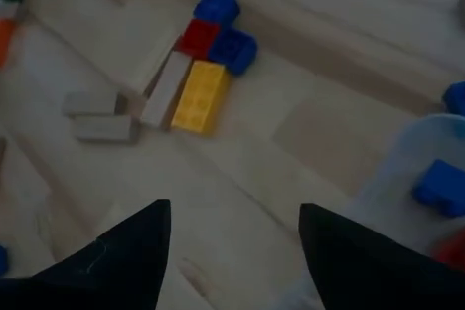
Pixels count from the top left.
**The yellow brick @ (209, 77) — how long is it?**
64 mm.

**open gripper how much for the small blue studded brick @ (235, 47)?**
38 mm.

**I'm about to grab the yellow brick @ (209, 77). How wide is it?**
36 mm.

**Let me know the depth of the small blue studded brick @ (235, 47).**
282 mm.

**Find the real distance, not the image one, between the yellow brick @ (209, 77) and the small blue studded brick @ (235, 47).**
35 mm.

